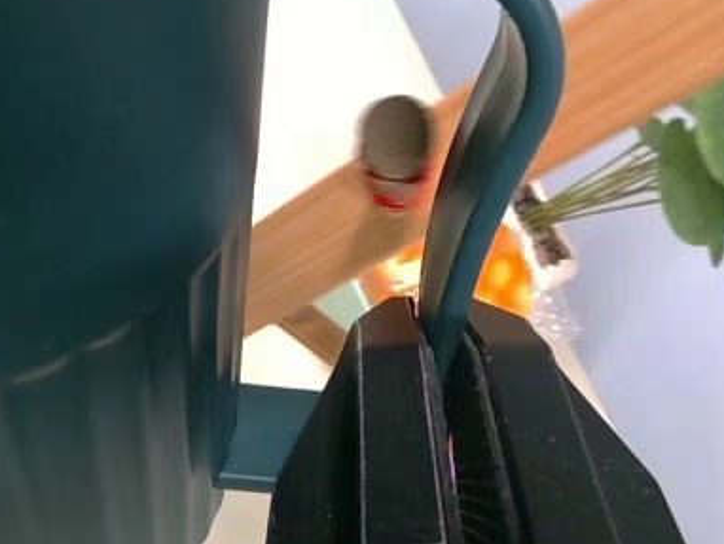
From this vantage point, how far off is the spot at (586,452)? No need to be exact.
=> The spot at (586,452) lies at roughly 67 mm from the camera.
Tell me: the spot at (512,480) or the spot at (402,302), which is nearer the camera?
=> From the camera's viewpoint, the closer of the spot at (512,480) and the spot at (402,302) is the spot at (512,480).
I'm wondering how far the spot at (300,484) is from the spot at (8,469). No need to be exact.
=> The segment joining the spot at (8,469) and the spot at (300,484) has a length of 33 mm.
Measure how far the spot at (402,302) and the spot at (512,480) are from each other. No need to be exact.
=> The distance from the spot at (402,302) to the spot at (512,480) is 28 mm.
